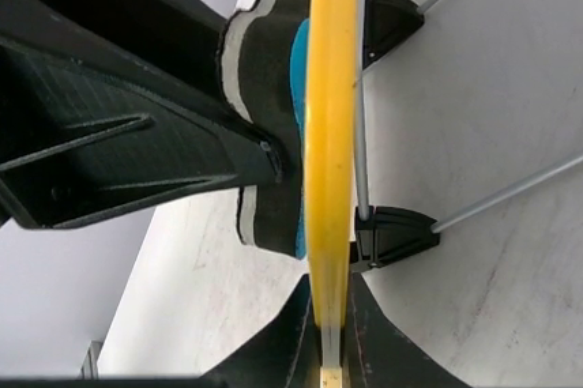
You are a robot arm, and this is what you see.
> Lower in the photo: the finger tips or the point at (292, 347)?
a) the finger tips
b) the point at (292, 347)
b)
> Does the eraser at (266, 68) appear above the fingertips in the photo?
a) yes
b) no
a)
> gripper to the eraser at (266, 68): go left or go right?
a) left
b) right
a)
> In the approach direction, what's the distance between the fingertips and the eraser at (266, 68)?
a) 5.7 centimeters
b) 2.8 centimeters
b)
